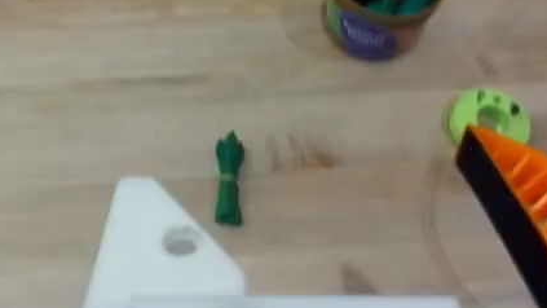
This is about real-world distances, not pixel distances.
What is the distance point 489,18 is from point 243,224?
464mm

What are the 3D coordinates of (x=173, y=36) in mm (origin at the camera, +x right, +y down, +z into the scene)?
(-139, -163, 641)

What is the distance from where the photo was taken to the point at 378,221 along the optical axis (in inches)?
21.15

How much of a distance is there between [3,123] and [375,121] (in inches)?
18.25

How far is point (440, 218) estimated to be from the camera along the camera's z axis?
1.787 feet

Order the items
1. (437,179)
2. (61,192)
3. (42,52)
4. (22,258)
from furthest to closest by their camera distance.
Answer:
(42,52), (437,179), (61,192), (22,258)

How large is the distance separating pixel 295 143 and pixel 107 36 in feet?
0.993

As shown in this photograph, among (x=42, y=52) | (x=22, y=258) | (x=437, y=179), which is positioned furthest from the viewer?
(x=42, y=52)

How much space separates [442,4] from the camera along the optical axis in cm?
69.4

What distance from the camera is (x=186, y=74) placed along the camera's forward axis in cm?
61.3

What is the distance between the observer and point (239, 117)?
1.929ft

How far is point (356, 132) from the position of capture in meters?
0.587

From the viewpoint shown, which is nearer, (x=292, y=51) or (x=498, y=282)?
(x=498, y=282)

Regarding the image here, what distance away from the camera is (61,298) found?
0.474 metres

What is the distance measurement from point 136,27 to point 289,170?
30.1 centimetres

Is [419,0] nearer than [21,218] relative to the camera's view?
No

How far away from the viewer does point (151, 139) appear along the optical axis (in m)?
0.565

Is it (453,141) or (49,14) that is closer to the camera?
(453,141)

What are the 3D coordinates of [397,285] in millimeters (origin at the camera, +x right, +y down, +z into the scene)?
(128, 136, 508)

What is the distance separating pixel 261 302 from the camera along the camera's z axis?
4.26 inches

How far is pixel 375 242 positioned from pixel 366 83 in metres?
0.211

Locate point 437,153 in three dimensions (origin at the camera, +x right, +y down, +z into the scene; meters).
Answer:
(0.196, -0.001, 0.581)

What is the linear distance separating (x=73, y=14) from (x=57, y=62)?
0.285ft
